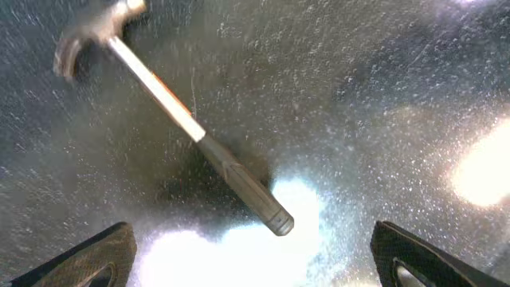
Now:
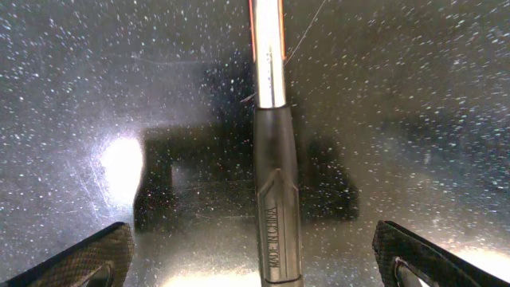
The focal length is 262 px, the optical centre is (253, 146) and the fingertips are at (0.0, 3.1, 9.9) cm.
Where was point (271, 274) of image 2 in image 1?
[265, 216]
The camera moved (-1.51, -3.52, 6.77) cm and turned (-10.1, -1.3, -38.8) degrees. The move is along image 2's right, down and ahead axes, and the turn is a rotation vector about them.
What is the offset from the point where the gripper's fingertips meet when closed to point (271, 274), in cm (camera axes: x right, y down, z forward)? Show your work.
In image 1: (265, 216)
Lens distortion: small
With the camera's turn undone = (265, 216) rotated by (10.1, 1.3, 38.8) degrees = (240, 166)
Parallax in y = 166 - 274 = -108 px
Pixels from centre = 166 - 146 = 20 px
Depth = (focal length · move down - pixels from centre · move ahead) / parallax = (262 · (-3.52) - 20 · 6.77) / (-108) = (-922.24 - 135.4) / (-108) = -1057.64 / (-108) = 9.8 cm
Right of the camera = (x - centre x) · depth / focal length = (271 - 253) · 9.8 / 262 = 0.7 cm
Down from the camera = (y - centre y) · depth / focal length = (274 - 146) · 9.8 / 262 = 4.8 cm
Offset = (right, down, depth) - fingertips = (0.7, 4.8, 9.8) - (0.0, 3.1, 9.9) = (0.7, 1.7, -0.1) cm
Between the fingers? maybe
